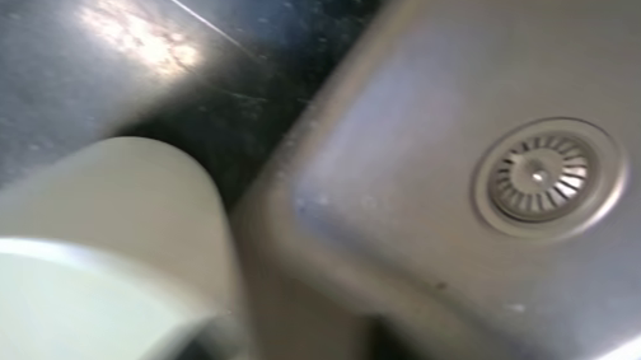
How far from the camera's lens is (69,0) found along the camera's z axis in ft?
0.39

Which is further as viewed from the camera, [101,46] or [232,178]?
[232,178]

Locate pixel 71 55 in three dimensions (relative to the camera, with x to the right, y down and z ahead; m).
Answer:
(-0.079, -0.040, 0.128)

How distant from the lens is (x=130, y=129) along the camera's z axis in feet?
0.46

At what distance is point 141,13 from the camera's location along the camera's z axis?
0.401ft

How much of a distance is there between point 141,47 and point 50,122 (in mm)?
46

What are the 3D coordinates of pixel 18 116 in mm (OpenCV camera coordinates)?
(-106, -22, 140)

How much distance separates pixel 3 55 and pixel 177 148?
6.2 cm

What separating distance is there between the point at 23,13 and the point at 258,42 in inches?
2.89

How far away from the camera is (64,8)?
0.397 ft

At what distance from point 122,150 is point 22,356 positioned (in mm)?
62

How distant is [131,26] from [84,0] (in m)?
0.01

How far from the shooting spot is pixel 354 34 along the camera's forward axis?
0.12m

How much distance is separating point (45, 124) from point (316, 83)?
9.6cm

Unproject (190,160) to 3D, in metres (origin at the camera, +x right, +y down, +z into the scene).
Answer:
(-0.045, -0.007, 0.141)

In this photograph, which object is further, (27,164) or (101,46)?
(27,164)

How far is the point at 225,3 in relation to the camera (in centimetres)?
11.9

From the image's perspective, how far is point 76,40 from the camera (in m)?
0.13

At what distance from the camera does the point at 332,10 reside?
4.73 inches

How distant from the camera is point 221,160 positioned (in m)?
0.14
